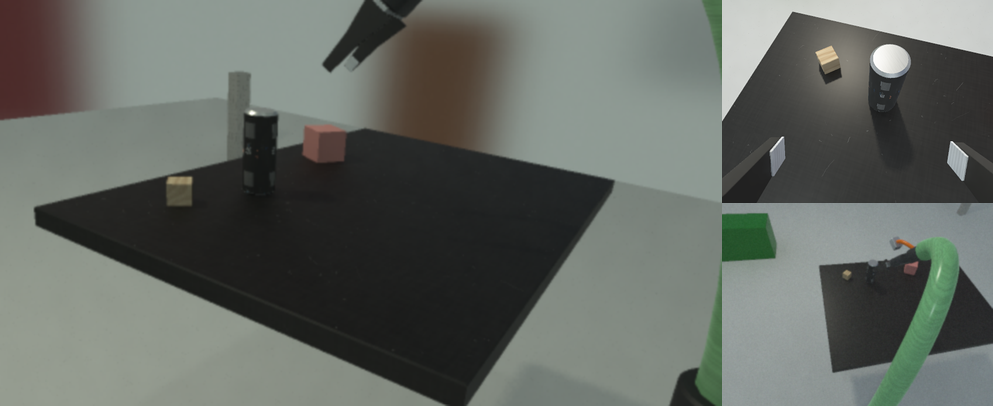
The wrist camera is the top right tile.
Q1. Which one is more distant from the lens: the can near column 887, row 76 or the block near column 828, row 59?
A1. The block.

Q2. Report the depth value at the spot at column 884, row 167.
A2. ~0.323 m.

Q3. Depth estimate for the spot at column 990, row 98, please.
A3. ~0.364 m.

